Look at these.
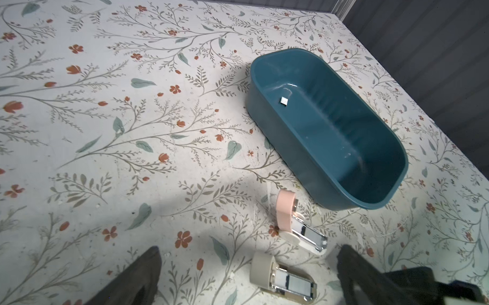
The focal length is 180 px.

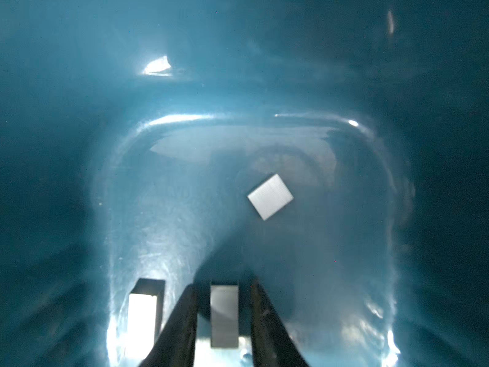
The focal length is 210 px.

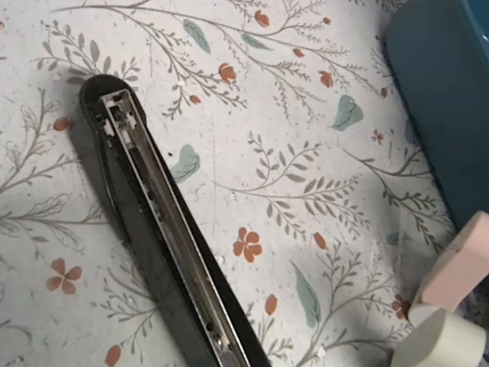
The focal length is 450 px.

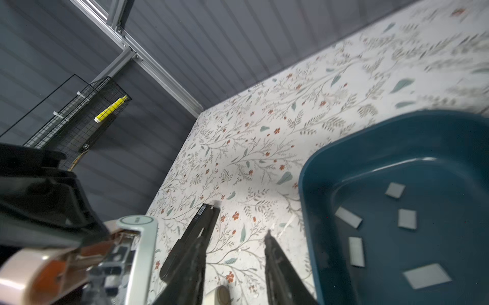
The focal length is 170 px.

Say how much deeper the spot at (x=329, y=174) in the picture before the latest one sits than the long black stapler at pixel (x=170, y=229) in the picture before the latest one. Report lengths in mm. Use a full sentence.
Measured from the camera, the spot at (x=329, y=174) in the picture before the latest one sits behind the long black stapler at pixel (x=170, y=229) in the picture before the latest one by 102 mm.
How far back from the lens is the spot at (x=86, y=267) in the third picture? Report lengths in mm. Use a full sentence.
The spot at (x=86, y=267) in the third picture has a depth from the camera of 184 mm.
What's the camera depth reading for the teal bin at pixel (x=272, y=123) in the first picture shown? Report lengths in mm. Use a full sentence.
Looking through the camera, the teal bin at pixel (x=272, y=123) in the first picture shown is about 246 mm away.
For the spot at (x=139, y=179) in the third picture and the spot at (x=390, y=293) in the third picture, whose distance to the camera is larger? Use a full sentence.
Of the spot at (x=139, y=179) in the third picture and the spot at (x=390, y=293) in the third picture, the one sitting further away is the spot at (x=390, y=293) in the third picture.
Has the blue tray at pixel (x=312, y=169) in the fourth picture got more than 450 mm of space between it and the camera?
Nope
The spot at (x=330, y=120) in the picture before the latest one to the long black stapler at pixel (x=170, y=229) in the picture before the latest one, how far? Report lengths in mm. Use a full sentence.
Measured point to point, the spot at (x=330, y=120) in the picture before the latest one and the long black stapler at pixel (x=170, y=229) in the picture before the latest one are 153 mm apart.
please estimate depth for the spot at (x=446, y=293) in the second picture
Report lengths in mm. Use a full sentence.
The z-distance from the camera to the spot at (x=446, y=293) in the second picture is 87 mm.
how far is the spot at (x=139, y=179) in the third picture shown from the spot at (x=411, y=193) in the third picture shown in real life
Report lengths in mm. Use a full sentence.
A straight line from the spot at (x=411, y=193) in the third picture shown to the spot at (x=139, y=179) in the third picture shown would be 203 mm long.
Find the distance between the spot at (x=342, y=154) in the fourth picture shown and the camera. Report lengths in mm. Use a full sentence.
The estimated depth of the spot at (x=342, y=154) in the fourth picture shown from the camera is 220 mm.
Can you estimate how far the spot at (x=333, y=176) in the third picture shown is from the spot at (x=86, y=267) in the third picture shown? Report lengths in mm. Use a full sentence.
The real-world distance between the spot at (x=86, y=267) in the third picture shown and the spot at (x=333, y=176) in the third picture shown is approximately 159 mm.
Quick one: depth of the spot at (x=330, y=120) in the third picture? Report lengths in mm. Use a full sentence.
Relative to the camera, the spot at (x=330, y=120) in the third picture sits at a depth of 298 mm.
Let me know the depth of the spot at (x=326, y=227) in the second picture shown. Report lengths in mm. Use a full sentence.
The spot at (x=326, y=227) in the second picture shown lies at roughly 97 mm from the camera.
